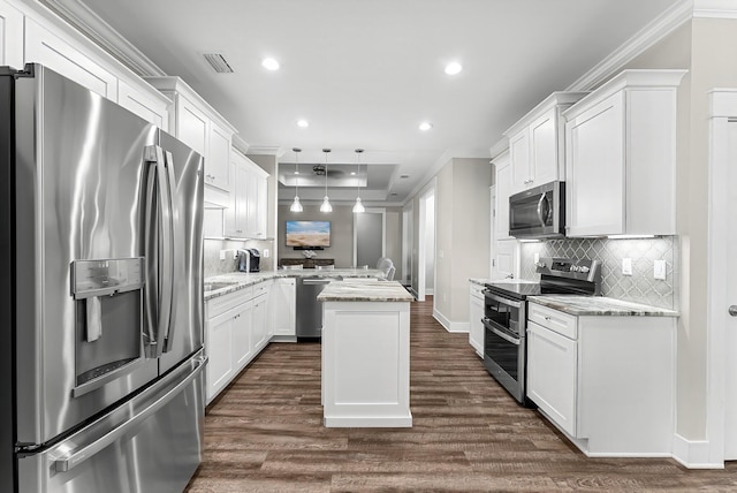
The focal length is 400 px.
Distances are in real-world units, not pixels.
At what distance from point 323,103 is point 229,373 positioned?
2.60 meters

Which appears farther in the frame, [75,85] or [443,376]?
[443,376]

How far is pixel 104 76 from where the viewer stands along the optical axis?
2086mm

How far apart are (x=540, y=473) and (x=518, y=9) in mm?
2627

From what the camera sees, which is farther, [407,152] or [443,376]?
[407,152]

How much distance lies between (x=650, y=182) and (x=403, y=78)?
193 centimetres

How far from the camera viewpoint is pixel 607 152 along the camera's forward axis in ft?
8.27

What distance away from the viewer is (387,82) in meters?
3.33

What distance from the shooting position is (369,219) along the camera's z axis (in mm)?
10961

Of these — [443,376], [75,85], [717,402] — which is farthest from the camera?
[443,376]

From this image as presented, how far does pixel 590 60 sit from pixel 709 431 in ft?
8.34

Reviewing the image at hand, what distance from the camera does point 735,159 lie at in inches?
87.4

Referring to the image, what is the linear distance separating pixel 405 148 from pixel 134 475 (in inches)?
189

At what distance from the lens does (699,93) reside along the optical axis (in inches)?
88.3

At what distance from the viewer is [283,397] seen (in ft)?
10.5

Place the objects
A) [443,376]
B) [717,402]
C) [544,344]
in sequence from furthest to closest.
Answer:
[443,376] > [544,344] > [717,402]

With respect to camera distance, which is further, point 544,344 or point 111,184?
point 544,344

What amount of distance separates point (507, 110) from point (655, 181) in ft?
6.40

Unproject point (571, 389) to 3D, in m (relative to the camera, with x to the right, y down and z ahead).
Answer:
(1.23, 0.87, 2.40)

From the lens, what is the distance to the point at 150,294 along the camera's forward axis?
1557 millimetres

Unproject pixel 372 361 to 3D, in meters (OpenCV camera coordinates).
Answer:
(0.03, 0.78, 2.71)

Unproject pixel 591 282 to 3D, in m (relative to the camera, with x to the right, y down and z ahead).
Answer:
(1.70, 0.28, 3.03)

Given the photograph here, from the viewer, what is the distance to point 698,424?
2230 mm
